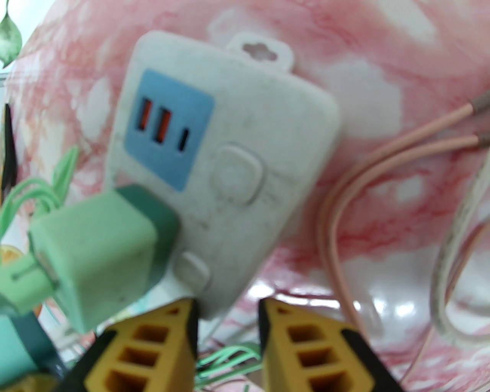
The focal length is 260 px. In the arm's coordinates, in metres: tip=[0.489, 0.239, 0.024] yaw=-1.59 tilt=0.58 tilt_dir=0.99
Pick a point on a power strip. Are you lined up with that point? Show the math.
Power strip: at (230, 138)
Going straight down, the gripper lands at: (235, 313)
Error right in the image ≈ 0.004 m
Error up in the image ≈ 0.064 m
Image right, in the arm's axes = (cos(yaw), sin(yaw)) = (cos(-1.59), sin(-1.59)) = (-0.019, -1.000)
Image up, in the arm's axes = (-sin(yaw), cos(yaw)) = (1.000, -0.019)
Move = error right · image right + error up · image up = 0.004 · (-0.019, -1.000) + 0.064 · (1.000, -0.019) = (0.064, -0.005) m
Target = tip + move = (0.489, 0.239) + (0.064, -0.005) = (0.553, 0.234) m
Length of the move = √(0.064² + (-0.005)²) = 0.064 m
Lined up (within 0.02 m)? 0.064 ≥ 0.02, so no
